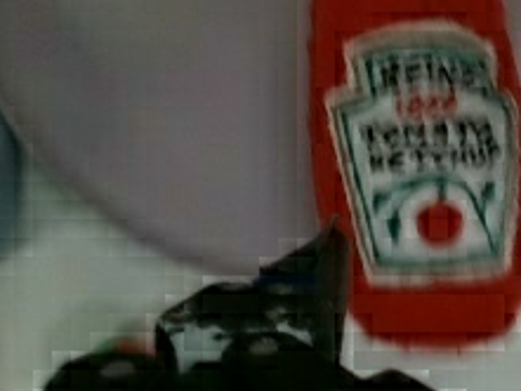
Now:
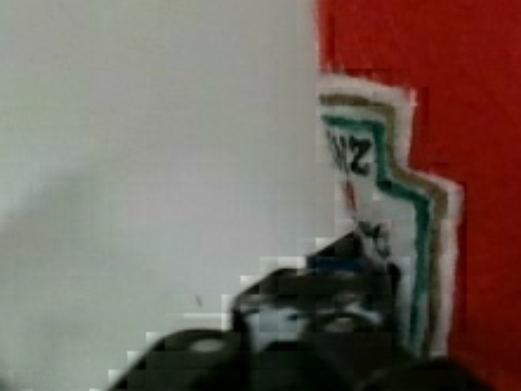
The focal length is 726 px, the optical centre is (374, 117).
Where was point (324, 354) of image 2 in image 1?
on the gripper
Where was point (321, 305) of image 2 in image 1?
on the gripper
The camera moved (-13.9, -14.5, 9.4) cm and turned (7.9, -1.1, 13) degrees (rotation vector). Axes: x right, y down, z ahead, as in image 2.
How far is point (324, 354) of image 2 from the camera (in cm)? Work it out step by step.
In image 1: it moves with the camera, so can't triangulate
Estimated depth ≈ 10.1 cm
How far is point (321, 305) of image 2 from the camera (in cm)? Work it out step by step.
In image 1: it moves with the camera, so can't triangulate
Estimated depth ≈ 11.8 cm
